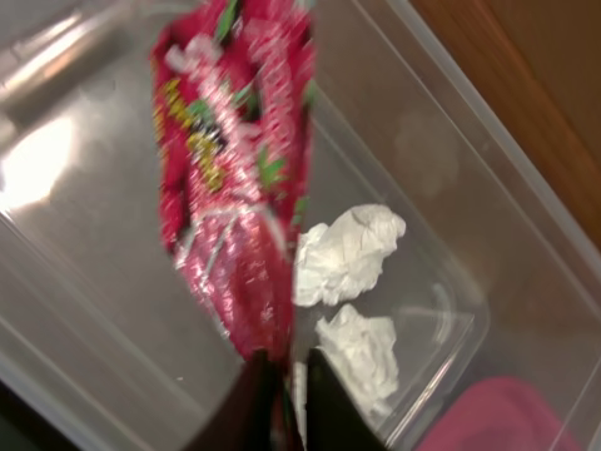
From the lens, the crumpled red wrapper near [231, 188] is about 9.4cm away.
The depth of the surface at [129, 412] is 20.7cm.
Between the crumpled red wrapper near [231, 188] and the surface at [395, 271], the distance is 19.2cm.
